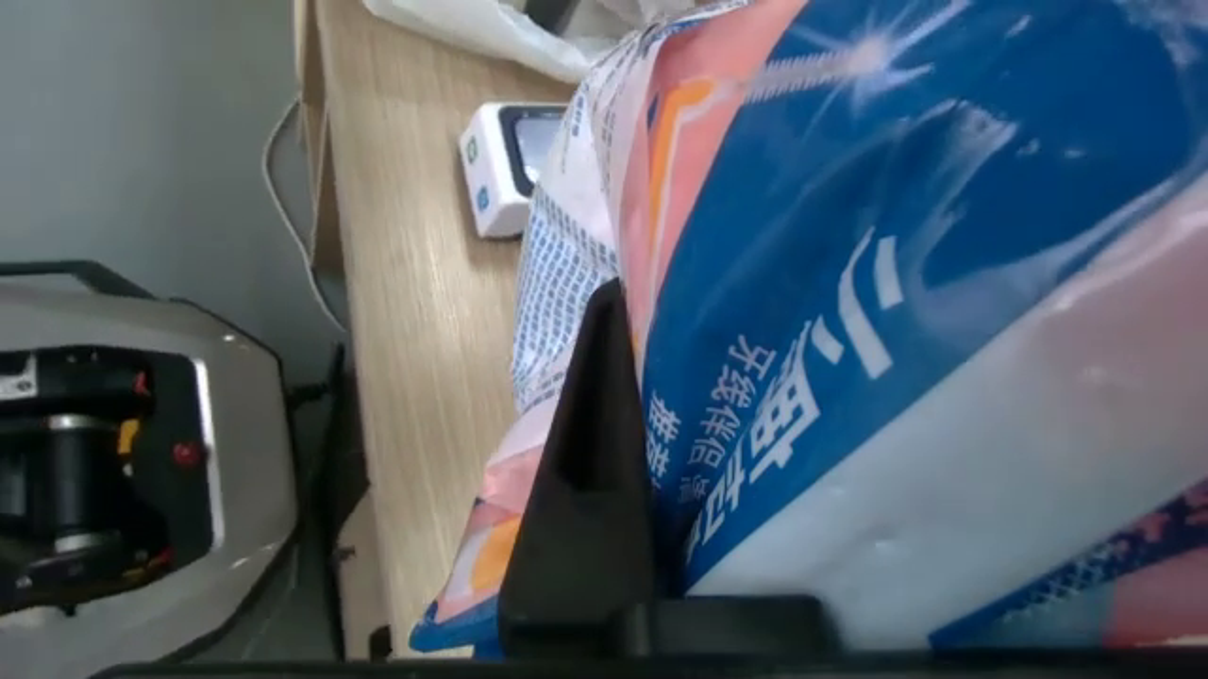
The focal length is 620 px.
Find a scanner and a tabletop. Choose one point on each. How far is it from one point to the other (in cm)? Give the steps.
Scanner: pixel (495, 168), depth: about 46.3 cm
Tabletop: pixel (378, 378), depth: about 42.0 cm
Difference across the image: about 17.1 cm
Depth difference = 46.3 - 42.0 = 4.3 cm
Straight-line distance = sqrt(difference across the image^2 + depth difference^2) = sqrt(17.1^2 + 4.3^2) = 17.6 cm
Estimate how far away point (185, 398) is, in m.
0.798
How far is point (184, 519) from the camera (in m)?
0.771
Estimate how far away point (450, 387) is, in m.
0.440
